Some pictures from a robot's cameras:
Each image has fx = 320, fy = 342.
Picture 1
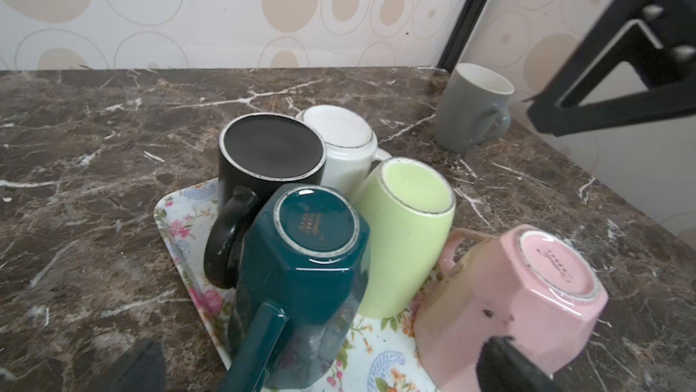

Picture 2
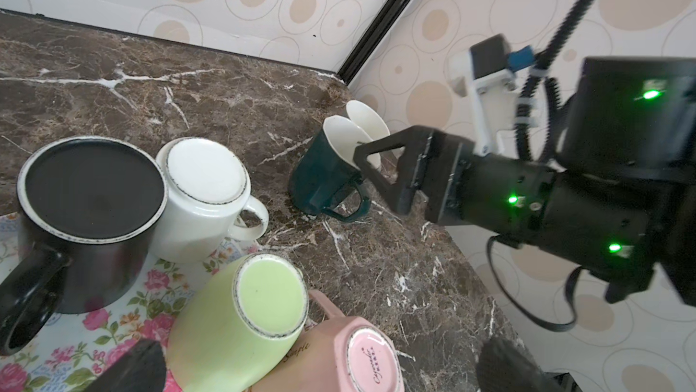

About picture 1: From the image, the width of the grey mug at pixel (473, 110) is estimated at 96 mm.
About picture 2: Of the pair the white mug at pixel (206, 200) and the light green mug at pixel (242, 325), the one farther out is the white mug.
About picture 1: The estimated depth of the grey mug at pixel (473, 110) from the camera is 432 mm.
